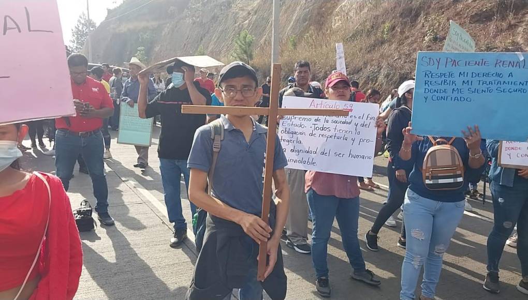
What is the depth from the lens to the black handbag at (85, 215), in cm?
437.5
